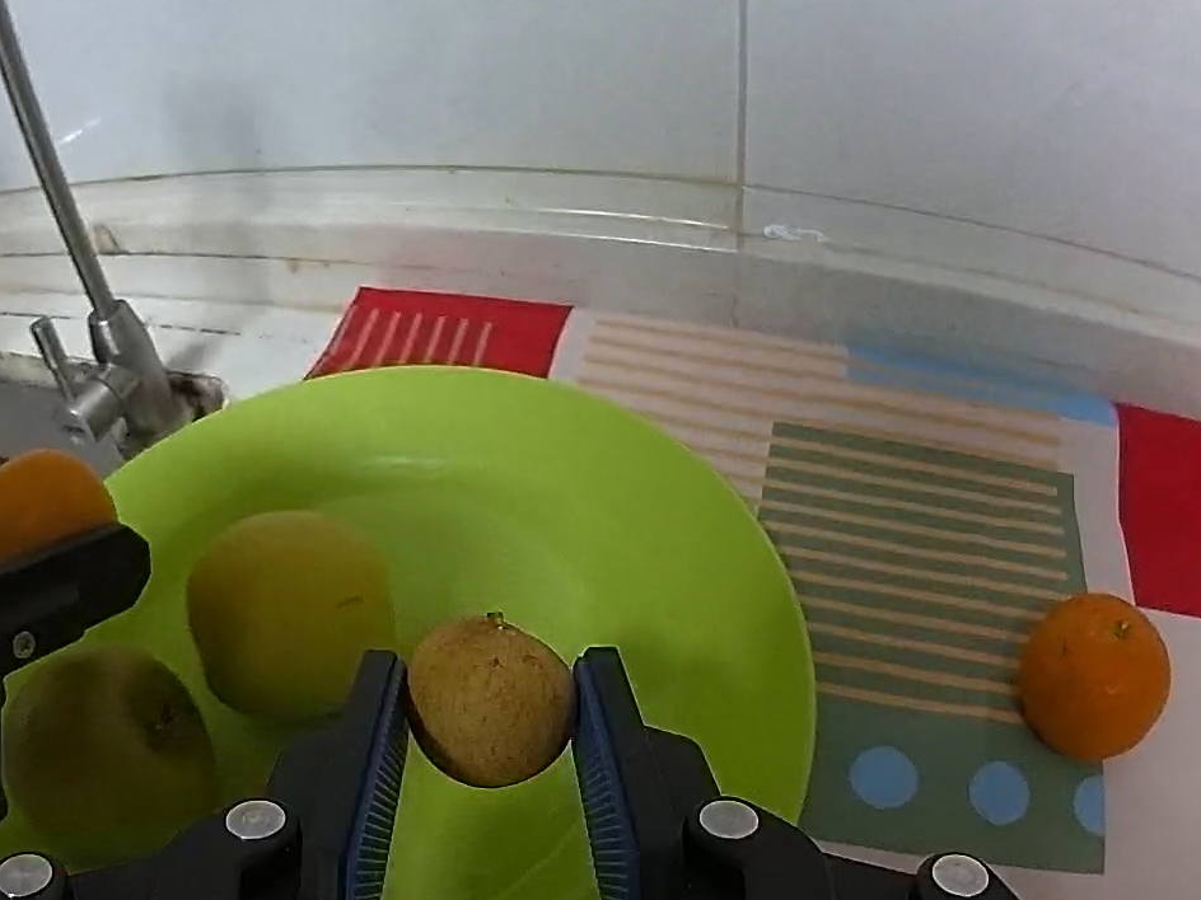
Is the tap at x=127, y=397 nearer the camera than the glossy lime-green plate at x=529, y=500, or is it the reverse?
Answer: glossy lime-green plate
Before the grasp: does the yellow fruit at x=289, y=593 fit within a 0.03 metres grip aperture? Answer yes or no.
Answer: no
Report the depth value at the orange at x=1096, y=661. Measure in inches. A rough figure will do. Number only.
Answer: 5
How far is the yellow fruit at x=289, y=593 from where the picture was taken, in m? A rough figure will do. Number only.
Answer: 0.16
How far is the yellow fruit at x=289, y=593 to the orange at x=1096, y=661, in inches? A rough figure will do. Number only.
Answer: 7
